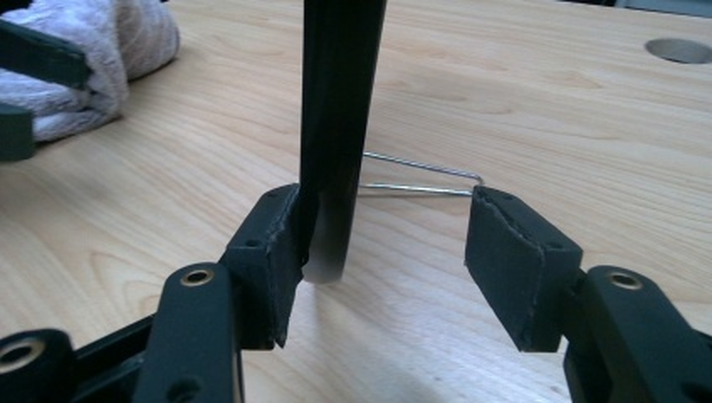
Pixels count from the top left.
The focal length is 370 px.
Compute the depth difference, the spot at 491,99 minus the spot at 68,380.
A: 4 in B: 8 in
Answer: B
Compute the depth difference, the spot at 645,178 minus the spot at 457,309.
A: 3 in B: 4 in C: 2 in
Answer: C
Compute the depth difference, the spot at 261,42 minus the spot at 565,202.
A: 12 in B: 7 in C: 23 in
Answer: B
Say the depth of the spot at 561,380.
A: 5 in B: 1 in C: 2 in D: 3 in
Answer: A
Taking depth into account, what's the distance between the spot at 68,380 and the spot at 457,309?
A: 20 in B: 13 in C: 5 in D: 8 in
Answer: C
